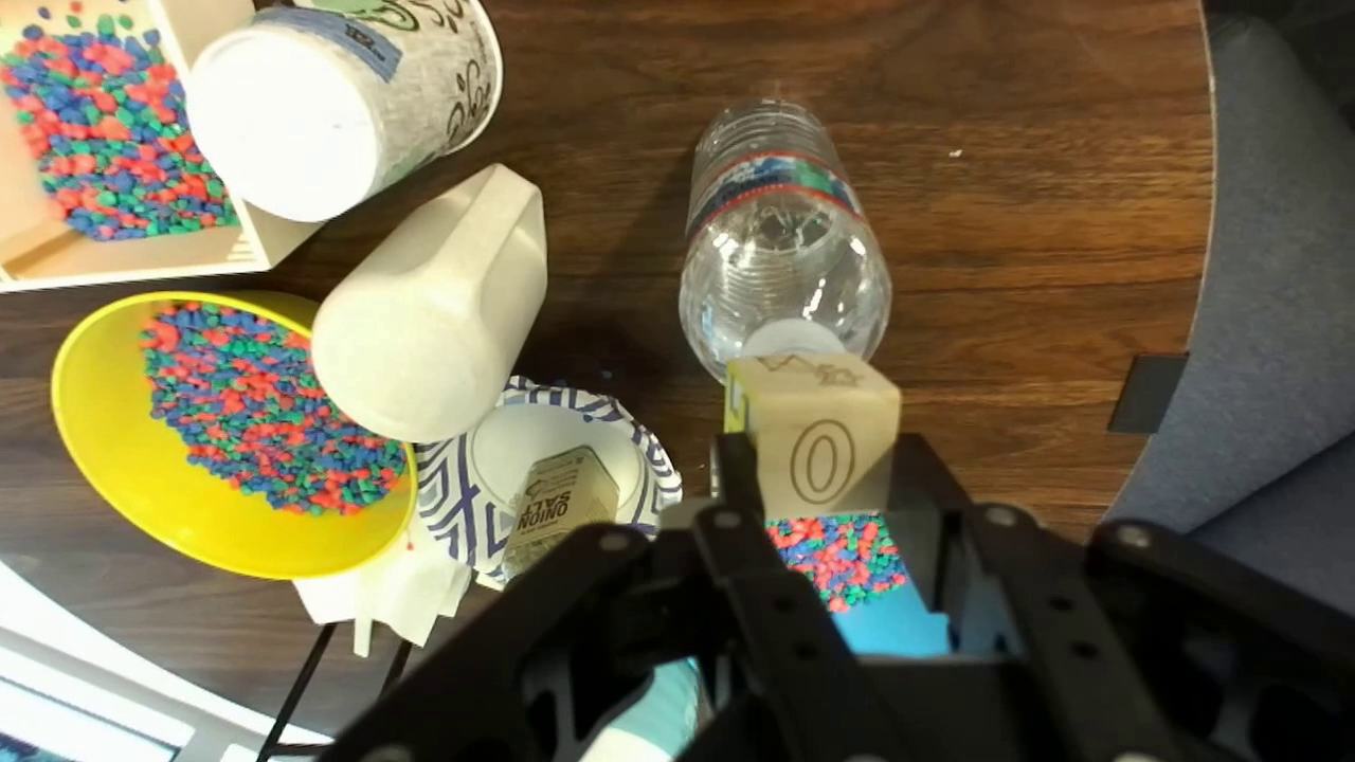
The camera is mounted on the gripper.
Suppose a depth sensor read the paper cup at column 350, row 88 as exactly as far away as the block at column 811, row 403, and the reading for the block at column 811, row 403 was accurate. Was the reading for the paper cup too high or too low? Return JSON. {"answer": "too low"}
After rotating the picture a whole turn, is the paper cup on the right or left of the block at column 811, row 403? Return JSON. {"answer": "left"}
On the horizontal interval spanning the centers of the block at column 811, row 403 and the paper cup, which end, right or left, is the paper cup at? Return JSON. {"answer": "left"}
If a banner gradually covered the image from the top down, which of the block at column 811, row 403 or the paper cup would be hidden first? Return JSON. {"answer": "the paper cup"}
Would the paper cup need a longer hook than the block at column 811, row 403 to pull it in to the camera? Return JSON. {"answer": "yes"}
